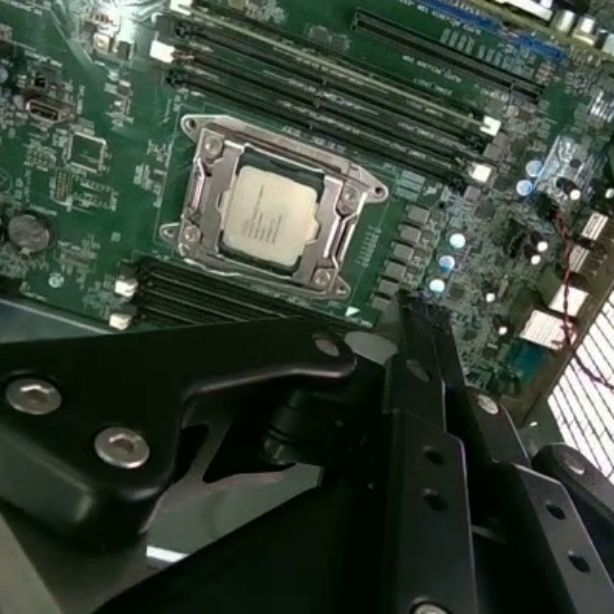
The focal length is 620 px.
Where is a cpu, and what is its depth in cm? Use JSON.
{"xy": [271, 215], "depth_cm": 30.2}
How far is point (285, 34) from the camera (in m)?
0.265
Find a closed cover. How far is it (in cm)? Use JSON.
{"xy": [201, 184], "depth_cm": 29.6}
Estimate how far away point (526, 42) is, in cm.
26.8
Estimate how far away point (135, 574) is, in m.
0.073
